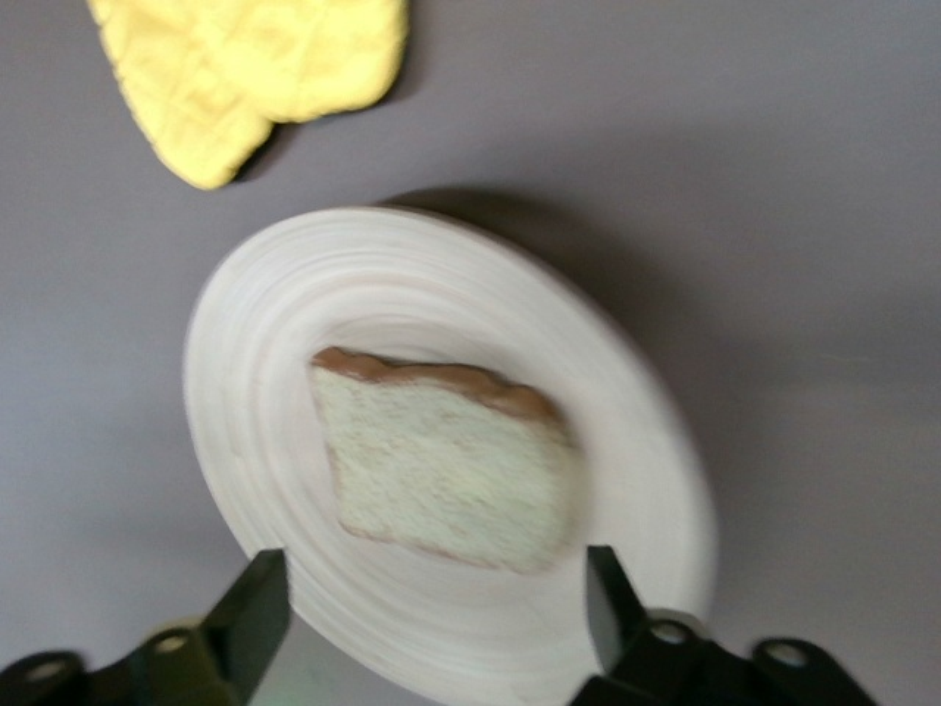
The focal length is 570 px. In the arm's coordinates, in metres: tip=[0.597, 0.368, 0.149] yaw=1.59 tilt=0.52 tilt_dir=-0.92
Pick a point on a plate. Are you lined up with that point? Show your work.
Plate: pixel (409, 286)
Spot straight below the gripper: (553, 393)
Gap right in the picture ≈ -0.072 m
Gap up in the picture ≈ 0.042 m
Picture right, in the arm's axes = (cos(yaw), sin(yaw)) = (cos(1.59), sin(1.59)) = (-0.019, 1.000)
Picture up, in the arm's axes = (-sin(yaw), cos(yaw)) = (-1.000, -0.019)
Move = gap right × picture right + gap up × picture up = -0.072 × (-0.019, 1.000) + 0.042 × (-1.000, -0.019) = (-0.041, -0.073) m
New position = tip + move = (0.597, 0.368) + (-0.041, -0.073) = (0.556, 0.295) m
Length of the move = √((-0.041)² + (-0.073)²) = 0.084 m
Lined up (within 0.02 m)? 0.084 ≥ 0.02, so no
